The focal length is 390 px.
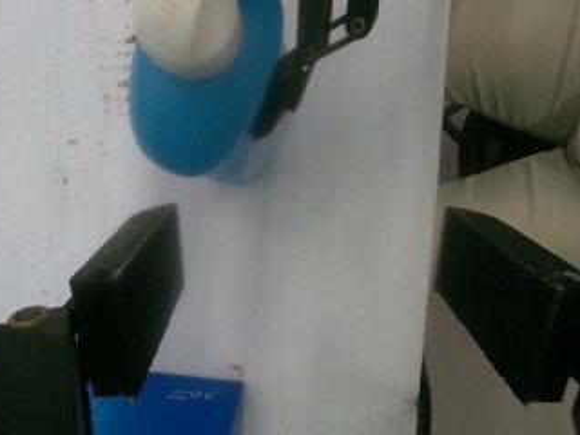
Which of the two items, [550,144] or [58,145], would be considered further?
[550,144]

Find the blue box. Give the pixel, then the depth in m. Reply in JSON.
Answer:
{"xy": [185, 405], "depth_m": 0.276}

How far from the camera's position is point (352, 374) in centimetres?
31.5

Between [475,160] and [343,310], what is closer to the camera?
[343,310]

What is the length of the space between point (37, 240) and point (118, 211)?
2.90 inches

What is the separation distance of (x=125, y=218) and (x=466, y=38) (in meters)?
0.40

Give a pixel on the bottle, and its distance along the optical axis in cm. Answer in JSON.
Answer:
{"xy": [198, 109], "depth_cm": 13.5}

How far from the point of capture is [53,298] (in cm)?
31.2

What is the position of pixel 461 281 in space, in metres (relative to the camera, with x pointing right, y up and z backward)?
(0.042, -0.016, -0.098)

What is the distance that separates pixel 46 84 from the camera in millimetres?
299

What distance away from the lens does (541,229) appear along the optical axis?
0.42m

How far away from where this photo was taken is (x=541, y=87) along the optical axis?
0.44 m

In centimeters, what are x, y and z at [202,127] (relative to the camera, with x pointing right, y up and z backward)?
(-3.2, 3.2, -14.0)

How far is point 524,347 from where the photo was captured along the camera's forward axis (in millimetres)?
77

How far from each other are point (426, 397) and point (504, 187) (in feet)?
0.86

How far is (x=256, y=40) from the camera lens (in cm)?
13.6

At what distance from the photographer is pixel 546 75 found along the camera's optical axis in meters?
0.43

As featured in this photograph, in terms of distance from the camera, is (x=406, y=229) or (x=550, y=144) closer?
(x=406, y=229)

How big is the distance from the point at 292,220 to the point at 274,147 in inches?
2.27
